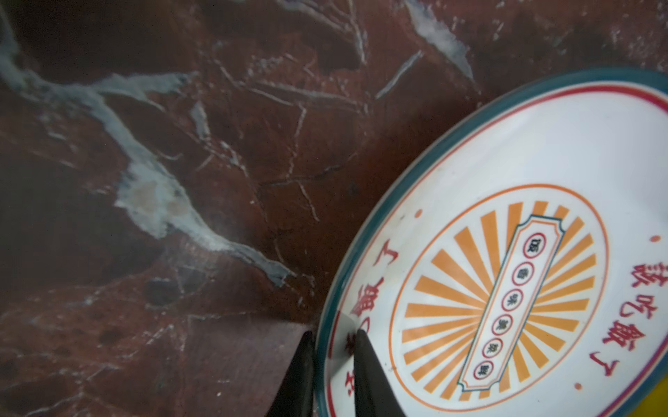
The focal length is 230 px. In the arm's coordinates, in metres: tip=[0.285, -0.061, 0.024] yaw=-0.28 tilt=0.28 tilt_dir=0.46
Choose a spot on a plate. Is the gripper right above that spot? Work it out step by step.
Plate: at (502, 275)
Going straight down, the gripper lands at: (332, 343)
Error right in the image ≈ 0.083 m
Error up in the image ≈ 0.016 m
Image right, in the arm's axes = (cos(yaw), sin(yaw)) = (cos(-0.28), sin(-0.28)) = (0.961, -0.276)
Image up, in the arm's axes = (-sin(yaw), cos(yaw)) = (0.276, 0.961)
Move = error right · image right + error up · image up = 0.083 · (0.961, -0.276) + 0.016 · (0.276, 0.961) = (0.084, -0.008) m
New position = tip + move = (0.285, -0.061) + (0.084, -0.008) = (0.369, -0.069) m
Distance to move = √(0.084² + (-0.008)²) = 0.084 m
Lined up (within 0.02 m)? 0.084 ≥ 0.02, so no
